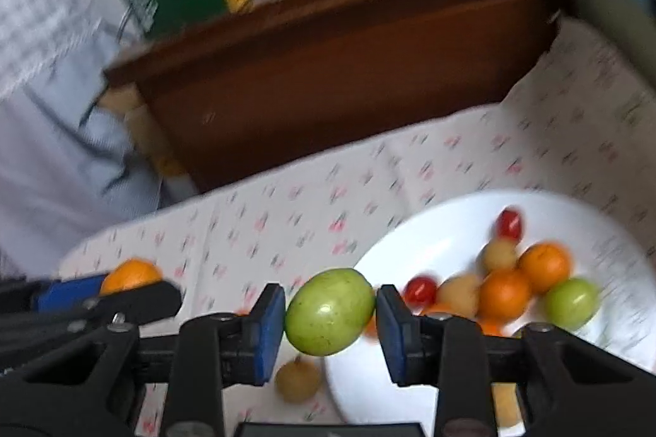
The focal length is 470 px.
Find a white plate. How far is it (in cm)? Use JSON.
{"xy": [619, 329], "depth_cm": 21.8}
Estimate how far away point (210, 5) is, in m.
0.411
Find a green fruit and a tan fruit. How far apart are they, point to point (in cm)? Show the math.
Green fruit: at (330, 311), depth ≈ 13.8 cm
Tan fruit: at (298, 381), depth ≈ 26.6 cm
Offset across the image ≈ 8.2 cm
Depth offset = 26.6 - 13.8 = 12.8 cm
Straight-line distance = √(offset across the image² + depth offset²) = √(8.2² + 12.8²) = 15.2 cm
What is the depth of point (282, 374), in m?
0.273
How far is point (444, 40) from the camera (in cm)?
41.8
